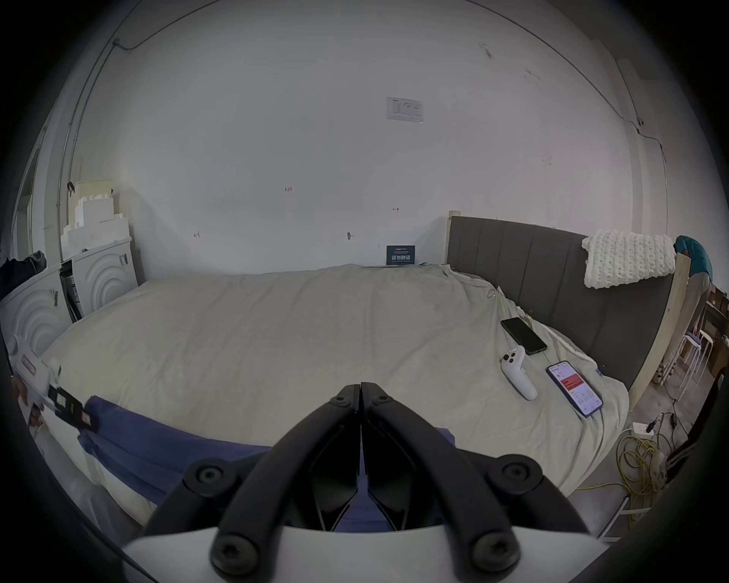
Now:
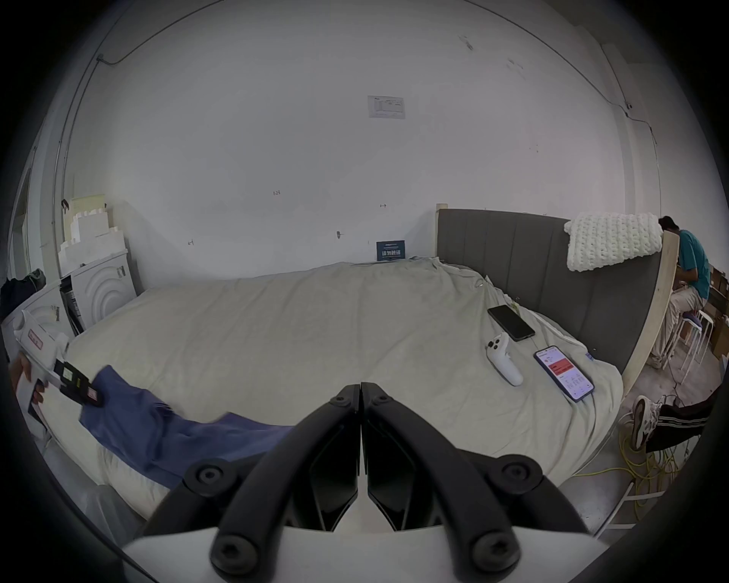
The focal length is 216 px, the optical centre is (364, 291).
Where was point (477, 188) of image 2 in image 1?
[490, 197]
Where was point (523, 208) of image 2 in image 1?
[533, 220]
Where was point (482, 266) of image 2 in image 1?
[495, 276]
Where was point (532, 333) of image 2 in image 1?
[544, 347]
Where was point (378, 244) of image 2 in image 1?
[388, 248]
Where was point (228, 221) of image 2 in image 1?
[237, 215]
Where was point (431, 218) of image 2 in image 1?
[444, 225]
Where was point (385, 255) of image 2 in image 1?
[395, 260]
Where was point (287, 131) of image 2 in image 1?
[303, 128]
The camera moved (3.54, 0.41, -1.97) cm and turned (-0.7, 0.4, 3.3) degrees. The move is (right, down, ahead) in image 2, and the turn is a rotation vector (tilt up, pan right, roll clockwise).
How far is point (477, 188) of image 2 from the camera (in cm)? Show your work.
Match in image 1: (490, 197)
Lens distortion: too large to triangulate
Depth by eye ≈ 122.2 cm
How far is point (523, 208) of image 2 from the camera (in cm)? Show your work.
Match in image 1: (533, 220)
Lens distortion: too large to triangulate
Depth by eye ≈ 131.6 cm
